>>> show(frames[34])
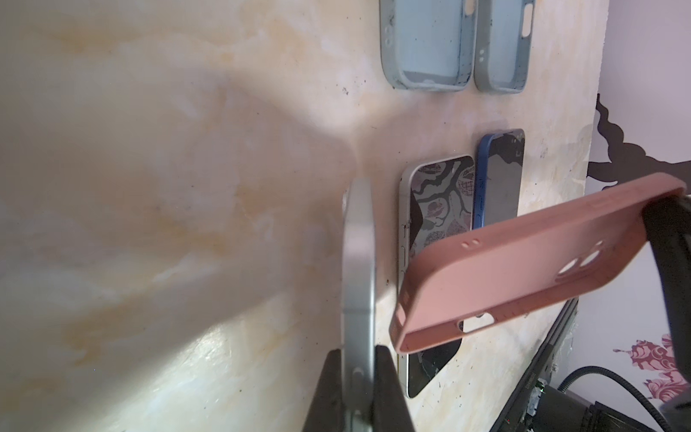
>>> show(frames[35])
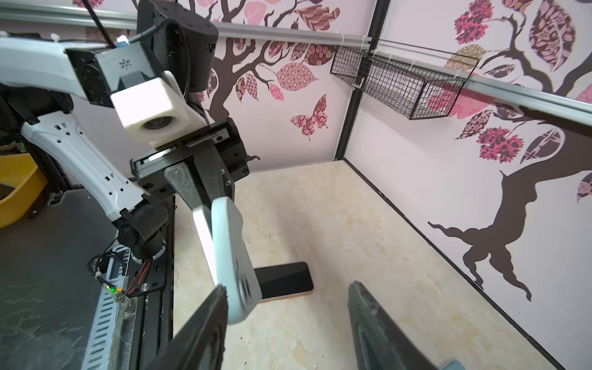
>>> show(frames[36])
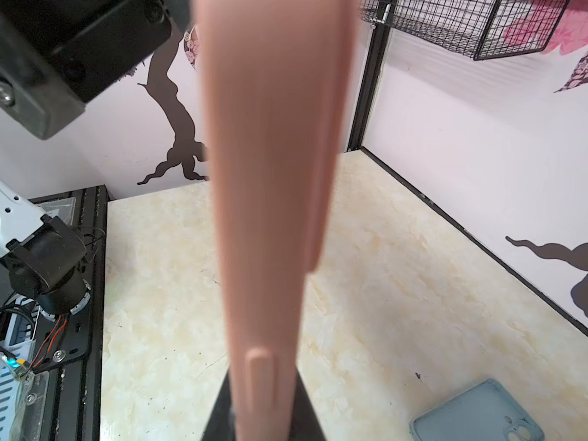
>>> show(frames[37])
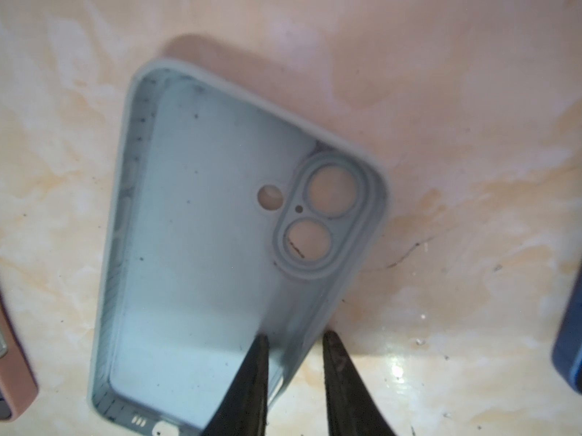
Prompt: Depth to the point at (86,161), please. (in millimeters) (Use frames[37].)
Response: 81 mm

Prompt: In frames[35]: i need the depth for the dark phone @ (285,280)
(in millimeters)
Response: 487 mm

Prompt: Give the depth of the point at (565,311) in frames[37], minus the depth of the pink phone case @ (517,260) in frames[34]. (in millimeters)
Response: -54 mm

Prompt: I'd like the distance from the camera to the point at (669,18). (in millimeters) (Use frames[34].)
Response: 426 mm

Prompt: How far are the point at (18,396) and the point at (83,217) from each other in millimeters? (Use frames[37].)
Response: 102 mm

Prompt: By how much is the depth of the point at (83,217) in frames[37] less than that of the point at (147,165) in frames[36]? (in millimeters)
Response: 599 mm

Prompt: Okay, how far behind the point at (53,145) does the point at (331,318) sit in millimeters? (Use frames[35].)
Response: 103 mm

